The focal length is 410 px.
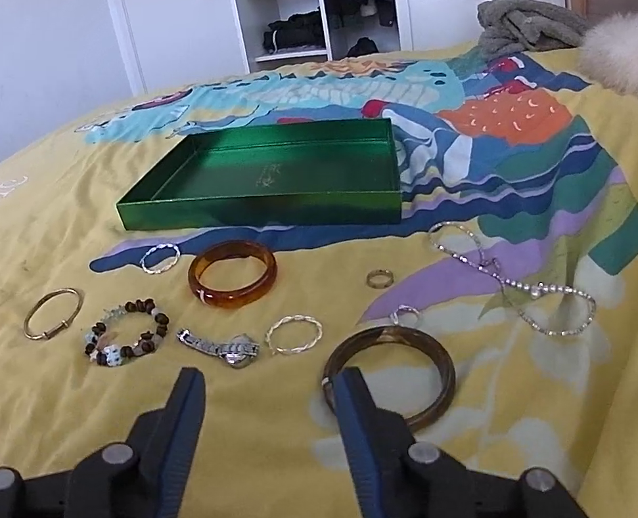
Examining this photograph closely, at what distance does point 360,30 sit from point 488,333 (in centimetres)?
191.4

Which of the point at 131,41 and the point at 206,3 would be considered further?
the point at 131,41

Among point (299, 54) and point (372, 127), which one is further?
point (299, 54)

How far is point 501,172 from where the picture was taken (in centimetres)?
40.5

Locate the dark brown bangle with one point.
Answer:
(441, 360)

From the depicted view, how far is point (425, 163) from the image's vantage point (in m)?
0.439

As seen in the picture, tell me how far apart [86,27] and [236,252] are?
2590 millimetres

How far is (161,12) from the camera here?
2.101 meters

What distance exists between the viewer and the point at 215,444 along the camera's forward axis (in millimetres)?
206

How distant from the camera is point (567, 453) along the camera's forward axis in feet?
0.531

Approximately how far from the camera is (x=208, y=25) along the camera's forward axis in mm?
2119

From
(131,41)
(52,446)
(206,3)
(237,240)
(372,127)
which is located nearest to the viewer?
(52,446)

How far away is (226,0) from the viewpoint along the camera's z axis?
1999 mm

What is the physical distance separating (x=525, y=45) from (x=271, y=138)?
25.17 inches

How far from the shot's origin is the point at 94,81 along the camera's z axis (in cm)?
213.5

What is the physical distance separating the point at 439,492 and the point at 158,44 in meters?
2.841

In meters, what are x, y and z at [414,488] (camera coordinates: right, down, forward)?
(0.020, 0.045, 0.069)

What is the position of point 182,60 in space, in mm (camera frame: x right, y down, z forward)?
(-857, -1309, 2298)
